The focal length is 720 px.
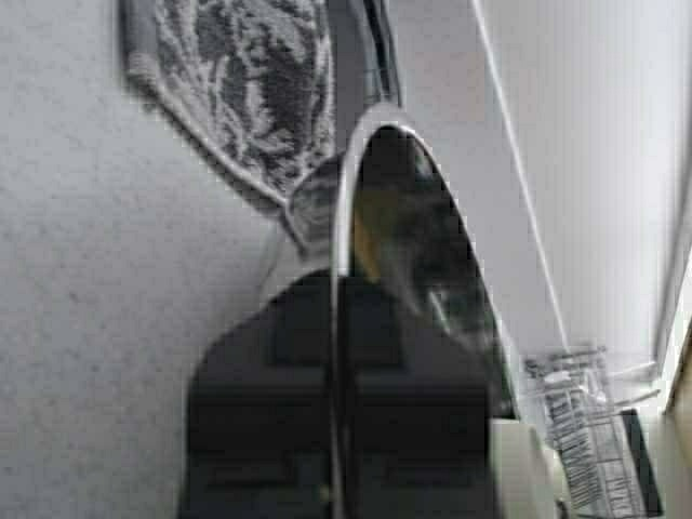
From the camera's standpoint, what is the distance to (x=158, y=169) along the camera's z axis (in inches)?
7.04

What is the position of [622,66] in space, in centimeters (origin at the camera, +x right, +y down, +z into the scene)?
(25.0, -19.5, 65.5)

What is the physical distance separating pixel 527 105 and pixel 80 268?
0.60 m

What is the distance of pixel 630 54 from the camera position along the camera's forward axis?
2.101 feet

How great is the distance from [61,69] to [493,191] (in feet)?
2.30

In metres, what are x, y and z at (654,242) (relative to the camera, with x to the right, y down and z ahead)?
(0.437, -0.054, 1.023)

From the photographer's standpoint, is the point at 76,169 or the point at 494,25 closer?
the point at 76,169

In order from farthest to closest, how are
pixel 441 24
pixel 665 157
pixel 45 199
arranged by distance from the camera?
pixel 665 157 > pixel 441 24 > pixel 45 199

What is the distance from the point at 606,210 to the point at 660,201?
0.222 feet

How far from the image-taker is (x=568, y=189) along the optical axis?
839mm

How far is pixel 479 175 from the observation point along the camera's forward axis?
0.78 m

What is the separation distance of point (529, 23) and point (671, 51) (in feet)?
0.51

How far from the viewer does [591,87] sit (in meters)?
0.68

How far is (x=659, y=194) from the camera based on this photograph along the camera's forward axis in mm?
891

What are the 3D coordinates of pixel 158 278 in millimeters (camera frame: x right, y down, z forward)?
(-44, 0, 168)

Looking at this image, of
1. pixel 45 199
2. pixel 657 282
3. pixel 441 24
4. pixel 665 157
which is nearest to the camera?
pixel 45 199

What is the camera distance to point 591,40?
0.62 metres

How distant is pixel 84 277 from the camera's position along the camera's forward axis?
0.14 m

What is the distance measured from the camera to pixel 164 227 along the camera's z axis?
0.17m

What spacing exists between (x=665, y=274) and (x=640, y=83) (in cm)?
54.5

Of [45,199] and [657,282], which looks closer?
[45,199]

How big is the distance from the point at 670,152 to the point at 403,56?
377mm

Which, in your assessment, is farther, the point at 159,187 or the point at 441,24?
the point at 441,24
